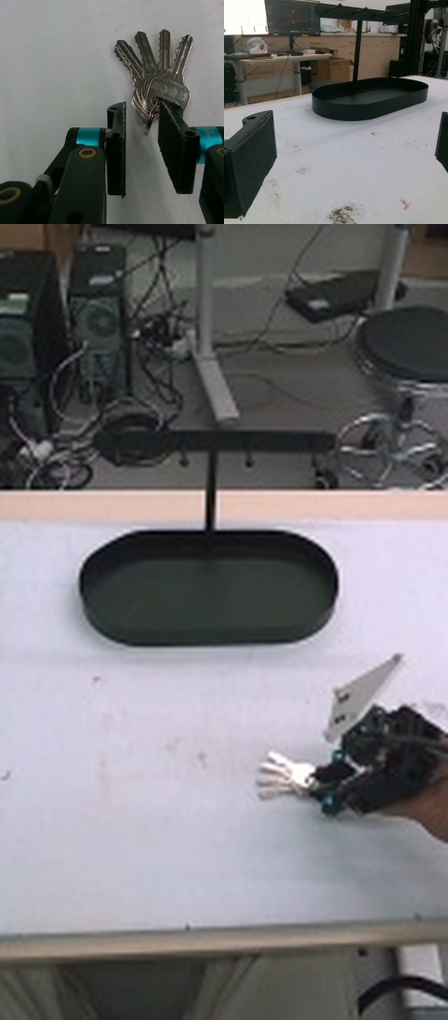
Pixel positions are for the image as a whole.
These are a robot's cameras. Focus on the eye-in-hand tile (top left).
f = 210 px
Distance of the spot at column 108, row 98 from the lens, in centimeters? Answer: From the lens, the spot at column 108, row 98 is about 12.8 cm away.
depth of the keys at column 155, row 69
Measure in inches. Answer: From the viewpoint of this photo, the keys at column 155, row 69 is 4.8 in away.
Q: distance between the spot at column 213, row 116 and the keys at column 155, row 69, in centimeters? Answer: The segment joining the spot at column 213, row 116 and the keys at column 155, row 69 has a length of 4.4 cm.
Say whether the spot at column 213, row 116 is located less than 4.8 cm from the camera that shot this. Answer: No
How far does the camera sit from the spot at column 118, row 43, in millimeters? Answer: Along the camera's viewing axis, the spot at column 118, row 43 is 130 mm out.
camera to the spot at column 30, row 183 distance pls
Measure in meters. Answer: From the lens, the spot at column 30, row 183 is about 0.122 m away.
